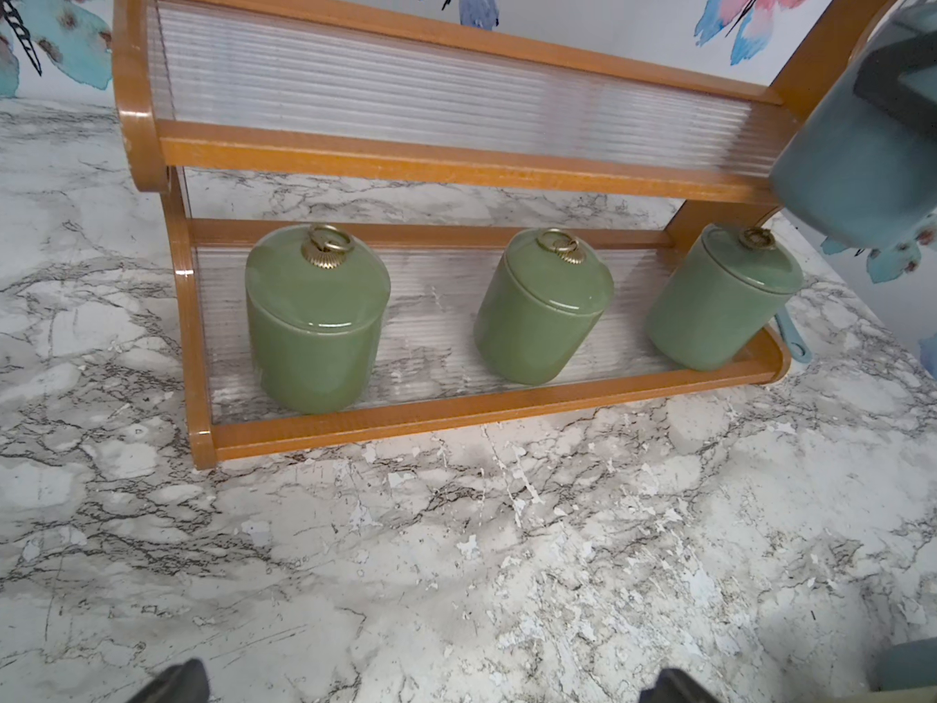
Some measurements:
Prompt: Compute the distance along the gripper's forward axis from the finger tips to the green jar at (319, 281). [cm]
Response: 16.9

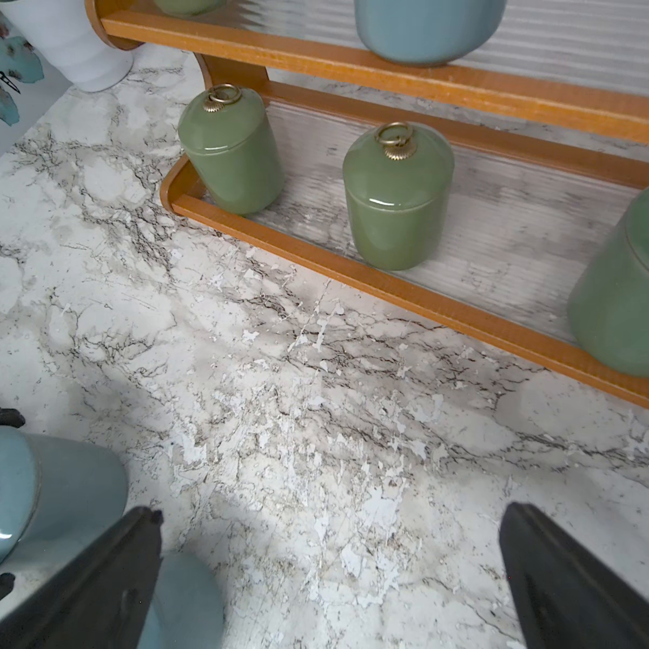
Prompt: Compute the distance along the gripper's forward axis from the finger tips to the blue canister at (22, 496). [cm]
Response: 7.7

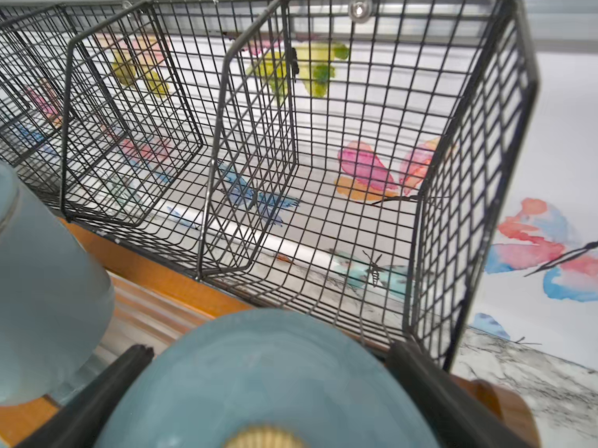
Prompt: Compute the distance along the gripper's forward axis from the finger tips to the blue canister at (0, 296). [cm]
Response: 1.2

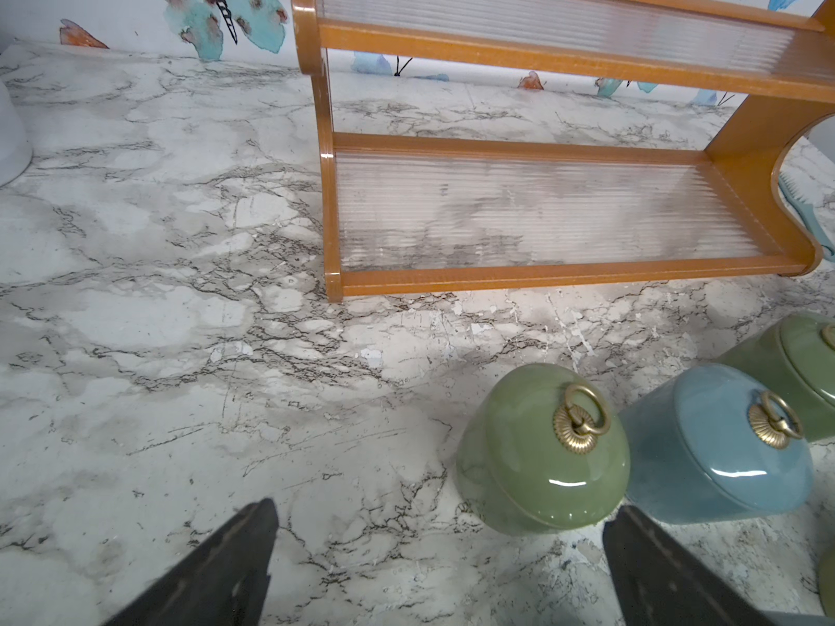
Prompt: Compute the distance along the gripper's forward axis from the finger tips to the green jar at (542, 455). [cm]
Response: 5.2

